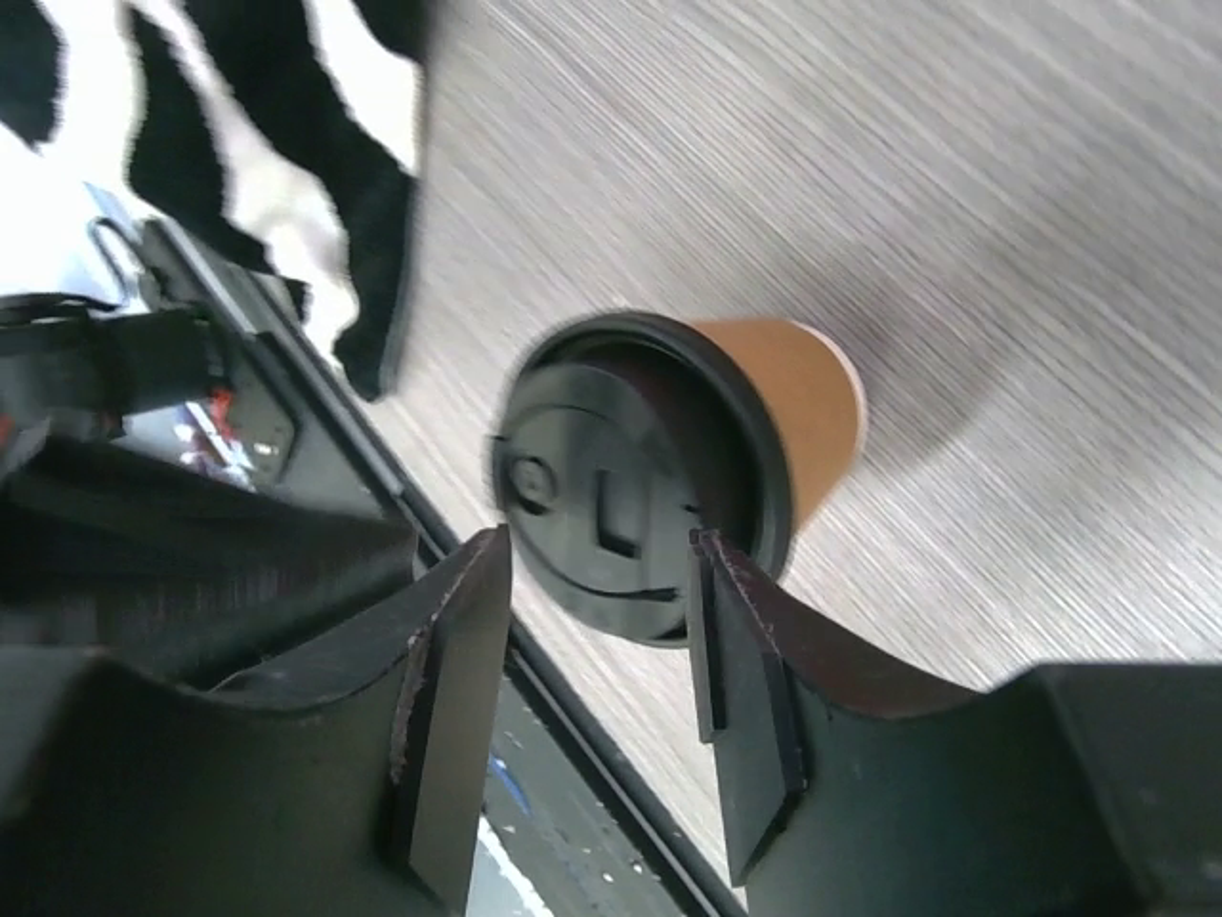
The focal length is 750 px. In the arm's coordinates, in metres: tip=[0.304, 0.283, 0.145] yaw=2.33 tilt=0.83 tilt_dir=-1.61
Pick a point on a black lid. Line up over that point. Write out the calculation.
Black lid: pixel (611, 509)
Going straight down, the gripper lands at: (662, 514)
Offset right in the image: about -0.014 m
Offset up in the image: about -0.003 m
Image right, in the arm's axes = (cos(yaw), sin(yaw)) = (cos(2.33), sin(2.33)) = (-0.688, 0.725)
Image up, in the arm's axes = (-sin(yaw), cos(yaw)) = (-0.725, -0.688)
Move = offset right * image right + offset up * image up = -0.014 * (-0.688, 0.725) + (-0.003) * (-0.725, -0.688) = (0.012, -0.008) m
Goal = tip + move = (0.304, 0.283) + (0.012, -0.008) = (0.316, 0.275) m
Distance to move = sqrt(0.012^2 + (-0.008)^2) = 0.014 m
Lined up to begin with (within 0.02 m)? 0.014 < 0.02, so yes
